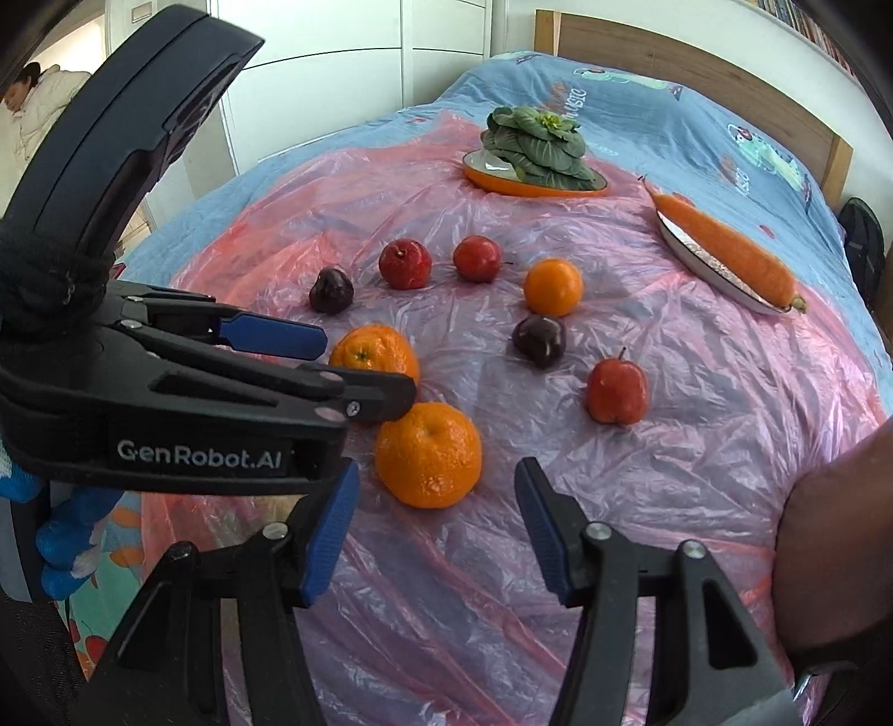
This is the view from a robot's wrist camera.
For the orange at pixel (x=429, y=452), the width is 43 mm.
Between the orange at pixel (x=429, y=452) and the blue bedsheet at pixel (x=658, y=129), the greater distance from the camera belongs to the blue bedsheet.
